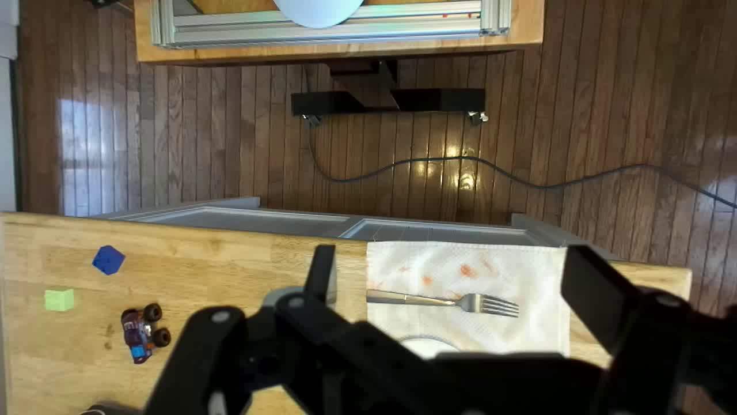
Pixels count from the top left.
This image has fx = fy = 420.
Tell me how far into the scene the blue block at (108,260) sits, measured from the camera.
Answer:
approx. 0.638 m
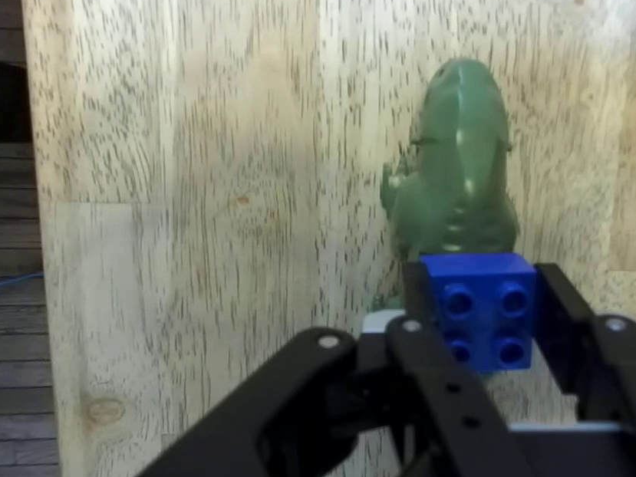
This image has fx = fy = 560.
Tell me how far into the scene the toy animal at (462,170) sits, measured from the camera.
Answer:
approx. 0.177 m
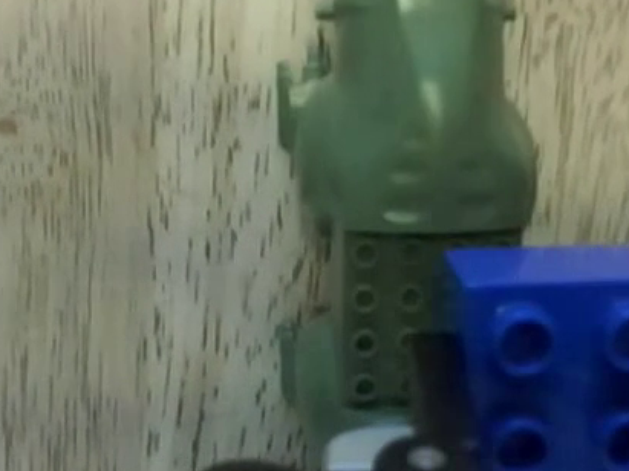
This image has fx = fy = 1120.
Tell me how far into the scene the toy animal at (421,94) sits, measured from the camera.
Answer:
approx. 0.187 m
